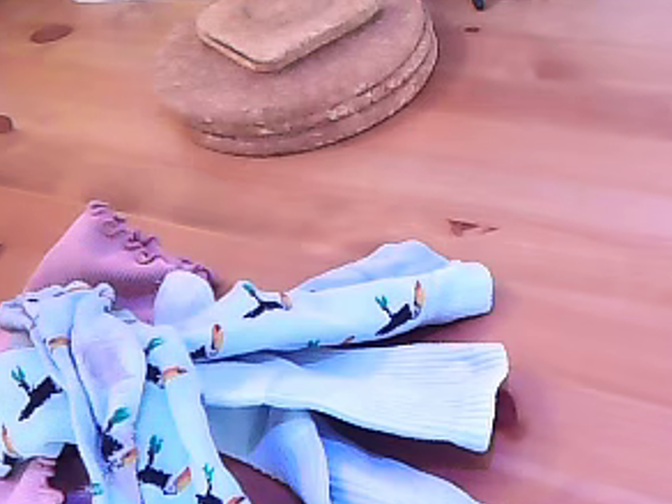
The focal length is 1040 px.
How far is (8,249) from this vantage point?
64.7 cm

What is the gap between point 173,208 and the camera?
0.639 m

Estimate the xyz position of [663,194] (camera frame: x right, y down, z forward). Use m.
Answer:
(0.170, -0.031, 0.532)

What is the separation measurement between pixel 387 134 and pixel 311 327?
0.720 ft

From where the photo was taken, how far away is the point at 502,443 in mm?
432

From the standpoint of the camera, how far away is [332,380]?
17.35 inches

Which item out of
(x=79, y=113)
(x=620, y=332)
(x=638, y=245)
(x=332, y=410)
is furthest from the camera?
(x=79, y=113)

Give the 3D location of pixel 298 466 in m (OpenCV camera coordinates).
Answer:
(-0.016, 0.086, 0.419)

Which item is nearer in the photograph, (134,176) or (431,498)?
(431,498)

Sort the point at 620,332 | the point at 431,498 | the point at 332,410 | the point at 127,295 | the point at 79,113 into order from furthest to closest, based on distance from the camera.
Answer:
the point at 79,113, the point at 127,295, the point at 620,332, the point at 332,410, the point at 431,498

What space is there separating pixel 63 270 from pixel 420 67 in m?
0.257

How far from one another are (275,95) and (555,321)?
251 millimetres

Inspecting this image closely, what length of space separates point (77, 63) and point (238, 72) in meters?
0.198

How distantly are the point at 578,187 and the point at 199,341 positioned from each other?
23.1cm

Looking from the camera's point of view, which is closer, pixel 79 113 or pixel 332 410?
pixel 332 410

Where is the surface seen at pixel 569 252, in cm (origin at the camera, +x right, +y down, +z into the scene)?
(11.7, -0.1, 51.6)

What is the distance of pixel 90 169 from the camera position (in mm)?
697

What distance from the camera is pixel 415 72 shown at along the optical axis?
0.669m

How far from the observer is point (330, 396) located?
42.9 cm

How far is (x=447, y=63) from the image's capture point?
693 mm

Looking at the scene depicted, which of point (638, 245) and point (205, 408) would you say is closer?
point (205, 408)

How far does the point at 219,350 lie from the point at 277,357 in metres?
0.028

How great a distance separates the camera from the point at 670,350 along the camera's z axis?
446 mm
